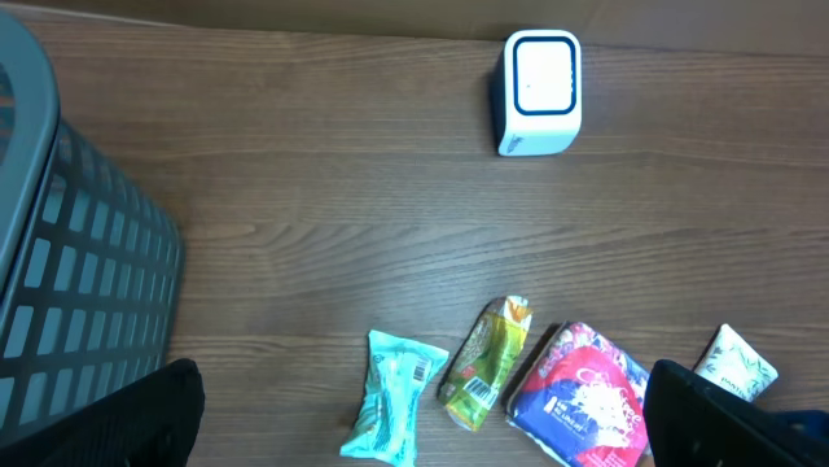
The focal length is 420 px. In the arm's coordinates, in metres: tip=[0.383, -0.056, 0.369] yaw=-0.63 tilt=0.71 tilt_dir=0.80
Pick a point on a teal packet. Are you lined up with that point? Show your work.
Teal packet: at (407, 362)
Going straight down, the gripper lands at: (375, 349)
Offset right in the image ≈ 0.033 m
Offset up in the image ≈ -0.013 m
Image right, in the arm's axes = (cos(yaw), sin(yaw)) = (cos(-0.63), sin(-0.63)) = (0.808, -0.589)
Image up, in the arm's axes = (-sin(yaw), cos(yaw)) = (0.589, 0.808)
Move = offset right × image right + offset up × image up = 0.033 × (0.808, -0.589) + (-0.013) × (0.589, 0.808) = (0.019, -0.030) m
New position = tip + move = (0.383, -0.056) + (0.019, -0.030) = (0.402, -0.086) m
Distance to move = √(0.019² + (-0.030)²) = 0.036 m
Lined up (within 0.02 m)? 0.036 ≥ 0.02, so no
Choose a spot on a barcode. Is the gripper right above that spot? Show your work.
Barcode: at (476, 388)
Going straight down, the gripper lands at: (375, 349)
Offset right in the image ≈ 0.097 m
Offset up in the image ≈ -0.036 m
Image right, in the arm's axes = (cos(yaw), sin(yaw)) = (cos(-0.63), sin(-0.63)) = (0.808, -0.589)
Image up, in the arm's axes = (-sin(yaw), cos(yaw)) = (0.589, 0.808)
Move = offset right × image right + offset up × image up = 0.097 × (0.808, -0.589) + (-0.036) × (0.589, 0.808) = (0.057, -0.086) m
New position = tip + move = (0.383, -0.056) + (0.057, -0.086) = (0.440, -0.142) m
Distance to move = √(0.057² + (-0.086)²) = 0.103 m
Lined up (within 0.02 m)? 0.103 ≥ 0.02, so no
